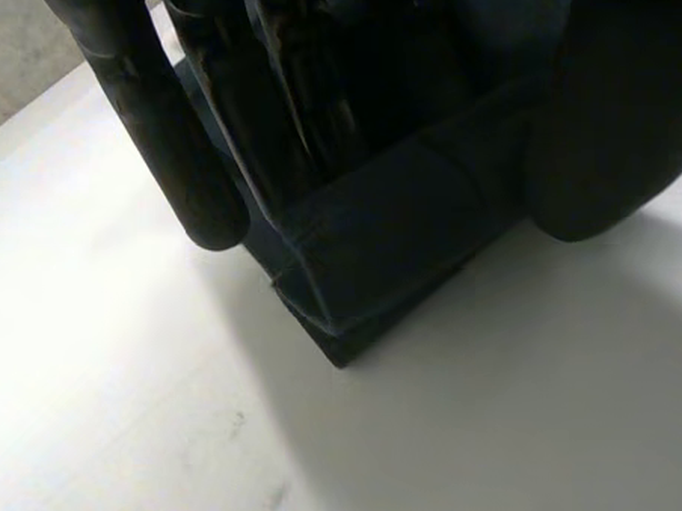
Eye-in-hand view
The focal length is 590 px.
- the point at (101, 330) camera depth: 8 inches
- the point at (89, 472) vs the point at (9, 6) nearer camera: the point at (89, 472)
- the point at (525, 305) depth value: 5 inches
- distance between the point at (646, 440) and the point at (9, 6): 25 inches
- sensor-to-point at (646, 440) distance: 4 inches
